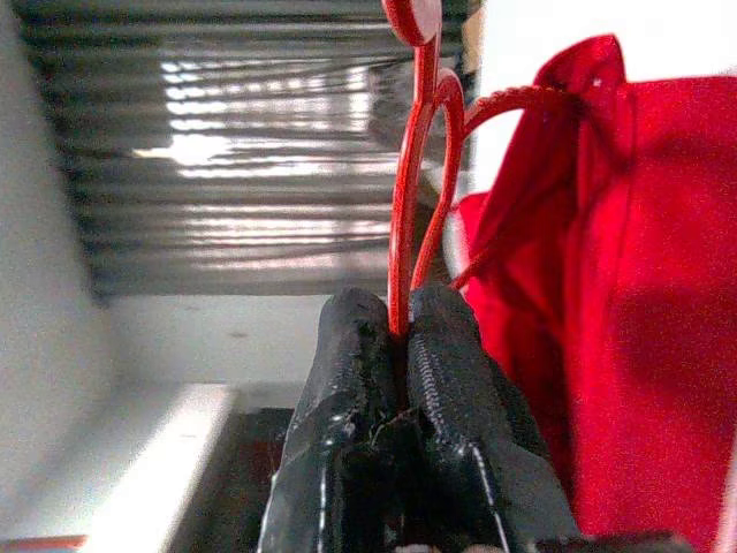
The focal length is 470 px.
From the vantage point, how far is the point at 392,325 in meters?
0.08

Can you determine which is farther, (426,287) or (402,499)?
(426,287)

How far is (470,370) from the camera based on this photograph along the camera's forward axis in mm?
67

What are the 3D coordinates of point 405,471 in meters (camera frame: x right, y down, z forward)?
(0.005, 0.027, 0.062)

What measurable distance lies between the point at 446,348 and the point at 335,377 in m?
0.02

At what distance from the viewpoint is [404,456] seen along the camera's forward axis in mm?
62

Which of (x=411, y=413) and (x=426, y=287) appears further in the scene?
(x=426, y=287)

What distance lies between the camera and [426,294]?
0.282ft

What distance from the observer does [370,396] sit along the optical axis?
6.5cm

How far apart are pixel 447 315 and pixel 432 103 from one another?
3.5 centimetres

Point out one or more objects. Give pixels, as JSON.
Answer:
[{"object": "thin red plastic hanger", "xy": [403, 230]}]

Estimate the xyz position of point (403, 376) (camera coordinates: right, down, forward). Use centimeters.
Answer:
(0.6, 1.7, 7.6)

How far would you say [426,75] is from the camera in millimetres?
72

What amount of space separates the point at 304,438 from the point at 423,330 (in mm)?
26

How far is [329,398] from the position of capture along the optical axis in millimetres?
64

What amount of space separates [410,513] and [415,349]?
0.02 metres

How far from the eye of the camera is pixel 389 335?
0.261ft
